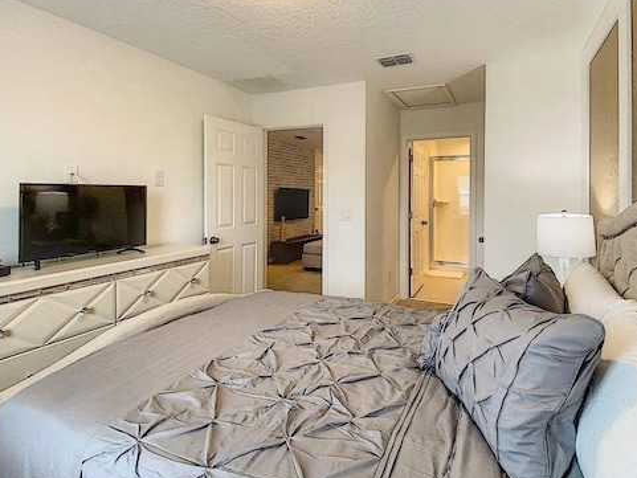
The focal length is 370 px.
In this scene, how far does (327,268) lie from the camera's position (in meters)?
4.02

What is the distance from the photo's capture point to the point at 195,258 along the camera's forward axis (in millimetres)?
3075

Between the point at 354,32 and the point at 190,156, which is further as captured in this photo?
the point at 190,156

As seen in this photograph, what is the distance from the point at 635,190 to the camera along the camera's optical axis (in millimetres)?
1659

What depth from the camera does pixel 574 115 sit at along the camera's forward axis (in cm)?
284

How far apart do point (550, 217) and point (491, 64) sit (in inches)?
69.8

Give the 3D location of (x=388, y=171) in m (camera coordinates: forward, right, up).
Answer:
(4.53, 0.89, 0.85)

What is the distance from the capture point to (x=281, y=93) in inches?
164

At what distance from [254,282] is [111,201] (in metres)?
1.84

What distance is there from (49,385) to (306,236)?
275 inches

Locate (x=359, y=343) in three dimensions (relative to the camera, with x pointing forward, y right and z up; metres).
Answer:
(1.61, 0.18, -0.44)

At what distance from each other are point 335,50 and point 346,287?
89.6 inches

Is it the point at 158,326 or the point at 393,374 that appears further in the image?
the point at 158,326

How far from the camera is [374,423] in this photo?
1077 millimetres

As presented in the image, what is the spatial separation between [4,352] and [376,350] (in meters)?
1.81

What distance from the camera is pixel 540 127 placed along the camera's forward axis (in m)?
2.99

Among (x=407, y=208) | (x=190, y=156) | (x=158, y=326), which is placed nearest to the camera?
(x=158, y=326)

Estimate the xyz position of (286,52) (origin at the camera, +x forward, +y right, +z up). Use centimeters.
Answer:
(301, -25, 155)

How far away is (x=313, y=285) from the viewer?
5.91 metres

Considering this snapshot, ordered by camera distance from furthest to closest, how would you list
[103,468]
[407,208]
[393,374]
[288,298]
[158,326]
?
[407,208]
[288,298]
[158,326]
[393,374]
[103,468]

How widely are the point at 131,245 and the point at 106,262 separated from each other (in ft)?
1.36

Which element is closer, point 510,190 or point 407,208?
point 510,190

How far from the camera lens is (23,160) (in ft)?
8.04
